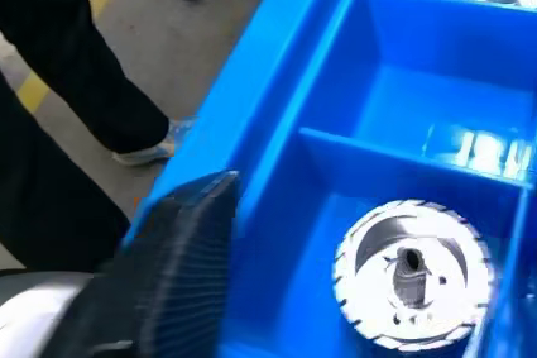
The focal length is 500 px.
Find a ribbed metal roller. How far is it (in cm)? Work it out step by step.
Location: (413, 270)
Endpoints: (334, 276), (493, 276)
Span in pixels = 493 − 334 = 159 px
Actual span ≈ 3.4 cm
Distance = focal length × actual span ÷ span in pixels = 500 × 3.4 ÷ 159 = 10.7 cm
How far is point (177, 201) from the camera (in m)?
0.082
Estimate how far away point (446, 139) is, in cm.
14.5
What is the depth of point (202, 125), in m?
0.111
